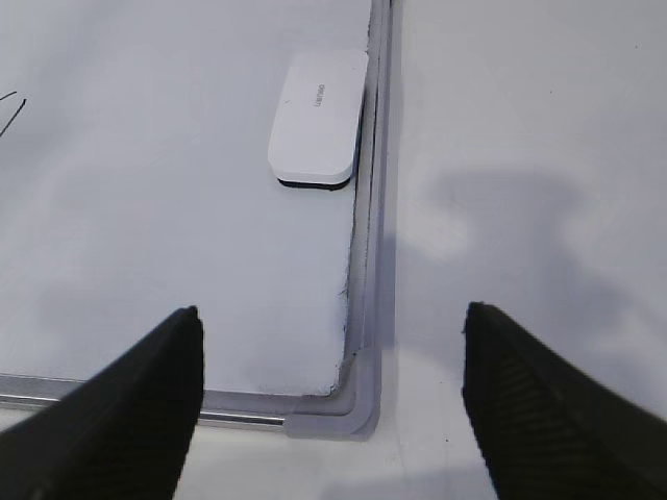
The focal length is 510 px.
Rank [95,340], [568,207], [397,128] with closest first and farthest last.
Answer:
1. [95,340]
2. [568,207]
3. [397,128]

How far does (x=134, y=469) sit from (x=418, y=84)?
1.293 feet

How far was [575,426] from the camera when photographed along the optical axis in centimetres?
7.2

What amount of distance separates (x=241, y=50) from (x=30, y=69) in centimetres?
18.9

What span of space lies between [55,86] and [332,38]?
9.63 inches

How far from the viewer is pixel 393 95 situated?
0.424 metres

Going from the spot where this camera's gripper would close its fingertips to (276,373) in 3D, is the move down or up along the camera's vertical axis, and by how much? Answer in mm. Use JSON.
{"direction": "down", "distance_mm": 55}

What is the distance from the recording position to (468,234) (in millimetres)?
346

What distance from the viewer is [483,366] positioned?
0.347 ft

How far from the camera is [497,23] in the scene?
46.7 centimetres

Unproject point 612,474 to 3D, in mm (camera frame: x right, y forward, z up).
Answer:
(33, 61, -29)

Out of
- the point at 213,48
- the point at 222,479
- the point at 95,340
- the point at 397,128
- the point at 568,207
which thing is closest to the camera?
the point at 222,479

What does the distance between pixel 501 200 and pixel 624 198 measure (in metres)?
0.083

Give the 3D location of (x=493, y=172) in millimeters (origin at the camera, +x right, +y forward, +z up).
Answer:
(115, 374, 43)

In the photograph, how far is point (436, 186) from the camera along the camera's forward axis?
370 mm

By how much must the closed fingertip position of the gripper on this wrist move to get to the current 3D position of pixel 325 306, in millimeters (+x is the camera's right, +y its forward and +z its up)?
(-5, 193, -21)

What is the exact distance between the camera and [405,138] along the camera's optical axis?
397 mm

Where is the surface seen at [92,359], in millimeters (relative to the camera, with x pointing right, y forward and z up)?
(-143, 303, -76)

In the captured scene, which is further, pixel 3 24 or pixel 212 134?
pixel 3 24

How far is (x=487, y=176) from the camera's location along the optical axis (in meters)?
0.372

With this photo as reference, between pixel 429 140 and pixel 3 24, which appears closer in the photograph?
pixel 429 140

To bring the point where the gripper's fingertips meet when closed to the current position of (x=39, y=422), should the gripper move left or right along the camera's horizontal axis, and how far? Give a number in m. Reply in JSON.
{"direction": "left", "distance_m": 0.042}

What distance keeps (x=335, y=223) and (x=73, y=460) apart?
287 millimetres

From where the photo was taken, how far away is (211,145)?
0.398 metres

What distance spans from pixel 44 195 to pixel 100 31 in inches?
7.61

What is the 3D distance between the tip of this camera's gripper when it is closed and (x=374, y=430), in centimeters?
18.0

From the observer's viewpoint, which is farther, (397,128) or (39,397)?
(397,128)
